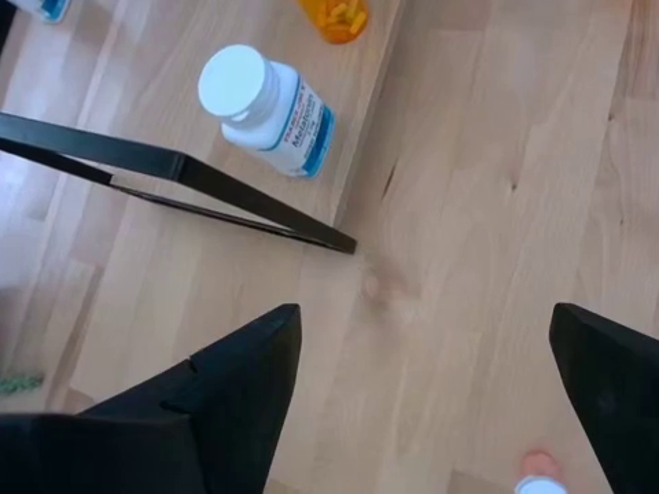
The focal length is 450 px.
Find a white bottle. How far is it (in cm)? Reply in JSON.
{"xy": [273, 114], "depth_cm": 23.5}
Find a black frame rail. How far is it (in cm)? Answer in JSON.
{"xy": [41, 142], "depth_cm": 17.9}
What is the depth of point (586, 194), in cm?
28.8
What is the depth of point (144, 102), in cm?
35.0
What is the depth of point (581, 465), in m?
0.26
